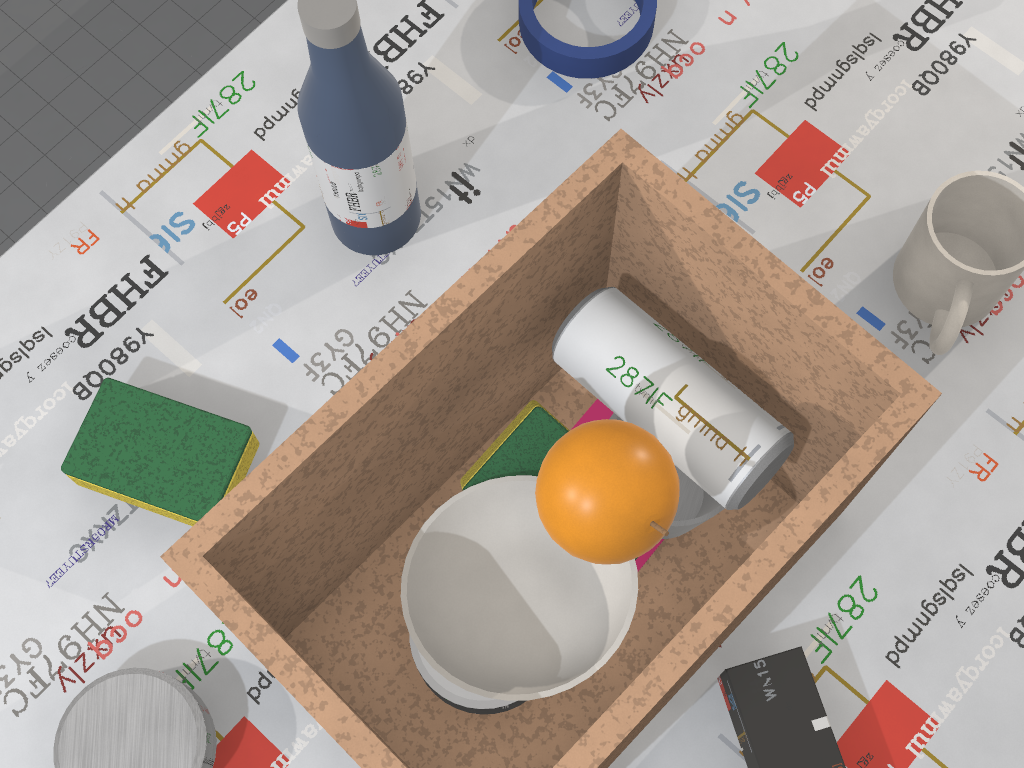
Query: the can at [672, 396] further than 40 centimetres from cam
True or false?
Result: True.
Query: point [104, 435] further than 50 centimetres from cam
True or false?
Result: True.
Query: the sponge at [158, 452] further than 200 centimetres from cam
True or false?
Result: False.
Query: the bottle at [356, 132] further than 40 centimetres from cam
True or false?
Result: True.
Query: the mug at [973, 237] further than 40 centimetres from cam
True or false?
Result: True.
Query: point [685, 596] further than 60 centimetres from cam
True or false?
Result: True.
